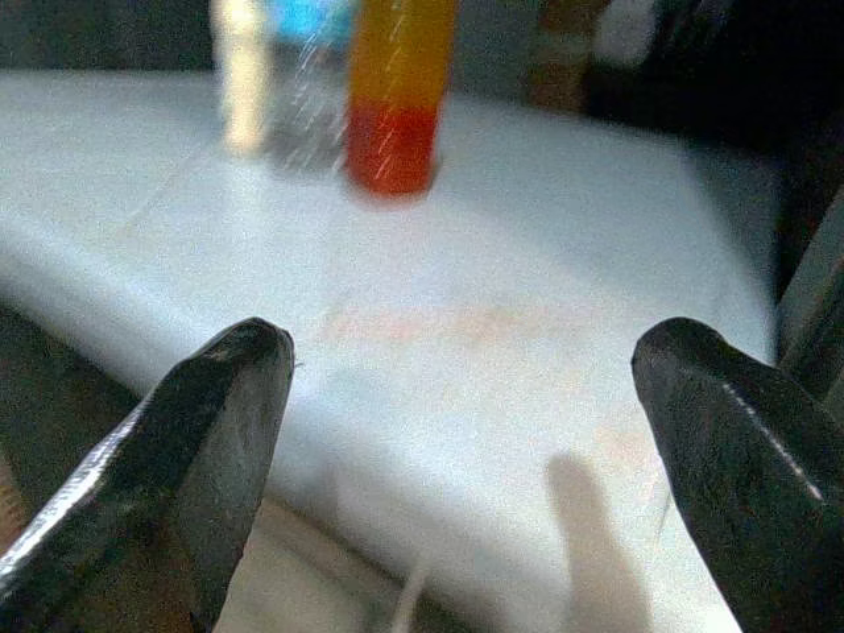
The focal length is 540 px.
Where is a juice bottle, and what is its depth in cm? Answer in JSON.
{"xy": [402, 38], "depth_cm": 31.4}
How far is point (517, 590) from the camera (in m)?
0.141
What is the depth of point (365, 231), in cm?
30.7
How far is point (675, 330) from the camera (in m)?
0.092
